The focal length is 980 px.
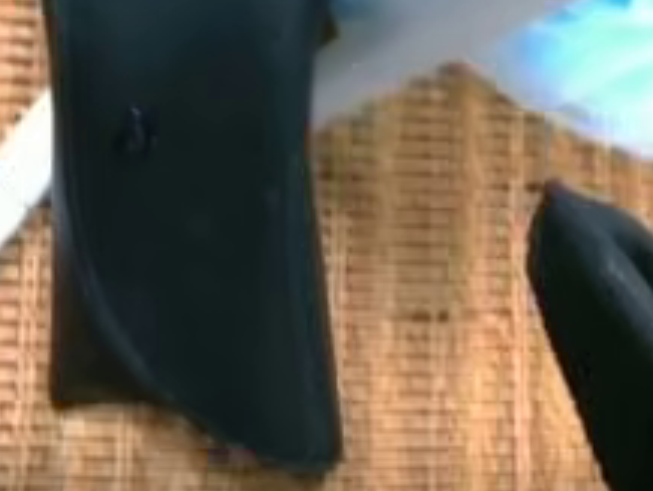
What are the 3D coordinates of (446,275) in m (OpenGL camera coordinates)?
(0.033, -0.009, -0.295)

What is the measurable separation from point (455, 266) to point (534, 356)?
0.120 feet

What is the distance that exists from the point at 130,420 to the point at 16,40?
0.10 metres

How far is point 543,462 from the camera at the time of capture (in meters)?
0.30

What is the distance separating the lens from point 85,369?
8.77 inches

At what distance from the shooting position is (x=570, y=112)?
0.842 ft

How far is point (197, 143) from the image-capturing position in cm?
17.8

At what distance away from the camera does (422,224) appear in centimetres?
29.4

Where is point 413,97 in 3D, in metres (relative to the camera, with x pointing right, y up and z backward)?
(0.024, 0.043, -0.297)

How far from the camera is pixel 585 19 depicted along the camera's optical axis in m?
0.24

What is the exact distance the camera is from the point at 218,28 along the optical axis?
0.17 meters

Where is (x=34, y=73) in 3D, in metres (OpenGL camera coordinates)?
(-0.077, 0.045, -0.248)

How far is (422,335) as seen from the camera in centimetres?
29.0

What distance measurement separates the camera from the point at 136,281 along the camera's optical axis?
19.7cm
